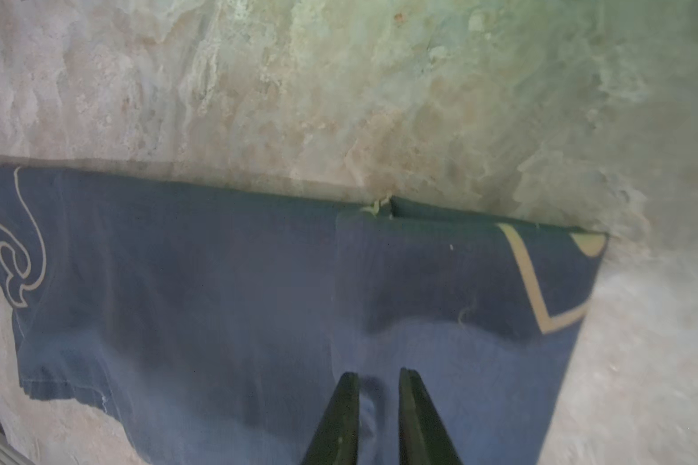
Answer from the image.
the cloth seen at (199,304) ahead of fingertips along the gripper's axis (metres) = 0.081
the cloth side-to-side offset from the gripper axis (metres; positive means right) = -0.117
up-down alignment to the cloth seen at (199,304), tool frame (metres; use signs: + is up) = -0.049
